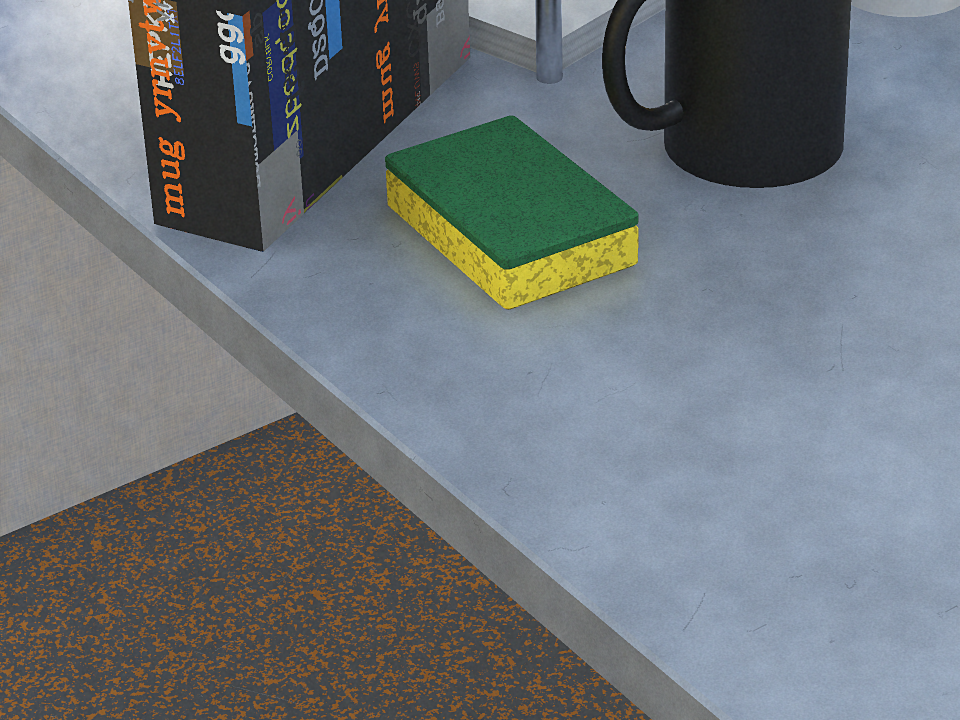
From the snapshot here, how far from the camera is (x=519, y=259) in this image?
3.536 ft

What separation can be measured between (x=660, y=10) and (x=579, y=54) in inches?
2.49

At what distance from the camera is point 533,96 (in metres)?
1.240

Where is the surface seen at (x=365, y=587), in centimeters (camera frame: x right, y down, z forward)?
(-9.0, 17.9, 210.0)

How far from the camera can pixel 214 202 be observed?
3.710 ft

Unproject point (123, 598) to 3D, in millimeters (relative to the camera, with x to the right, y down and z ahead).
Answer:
(-281, 188, 2098)

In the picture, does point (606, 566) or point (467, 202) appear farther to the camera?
point (467, 202)

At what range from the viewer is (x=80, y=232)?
207.6 centimetres

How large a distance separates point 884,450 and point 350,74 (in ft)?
1.013

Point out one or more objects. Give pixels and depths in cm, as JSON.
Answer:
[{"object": "sponge", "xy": [512, 211], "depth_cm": 110.5}]

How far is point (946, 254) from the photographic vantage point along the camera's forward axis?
1.116 meters

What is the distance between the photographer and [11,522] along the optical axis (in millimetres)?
2168

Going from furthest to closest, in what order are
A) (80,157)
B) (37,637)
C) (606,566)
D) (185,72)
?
(37,637) → (80,157) → (185,72) → (606,566)

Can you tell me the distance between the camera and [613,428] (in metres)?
1.021

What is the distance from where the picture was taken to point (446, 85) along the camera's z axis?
125.1cm

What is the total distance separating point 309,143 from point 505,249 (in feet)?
0.384

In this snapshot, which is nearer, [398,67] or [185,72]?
[185,72]

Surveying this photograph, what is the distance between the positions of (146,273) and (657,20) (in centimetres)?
29.7
